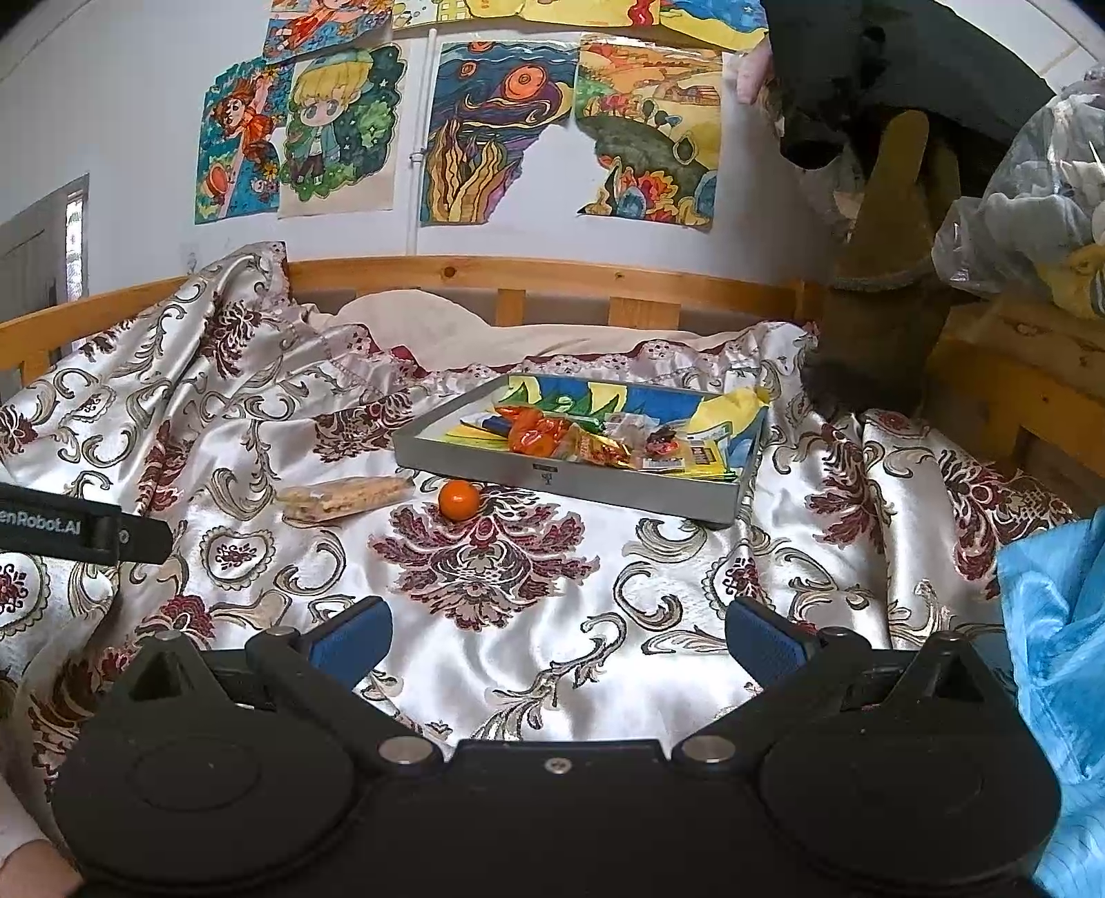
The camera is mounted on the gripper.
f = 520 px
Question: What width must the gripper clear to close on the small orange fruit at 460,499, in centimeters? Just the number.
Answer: 3.6

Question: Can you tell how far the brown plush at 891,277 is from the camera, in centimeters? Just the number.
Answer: 40.0

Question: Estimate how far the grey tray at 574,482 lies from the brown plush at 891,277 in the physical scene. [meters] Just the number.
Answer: 0.373

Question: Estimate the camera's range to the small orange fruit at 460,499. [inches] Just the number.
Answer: 16.4

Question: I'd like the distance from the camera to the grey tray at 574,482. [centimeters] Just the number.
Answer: 44.7

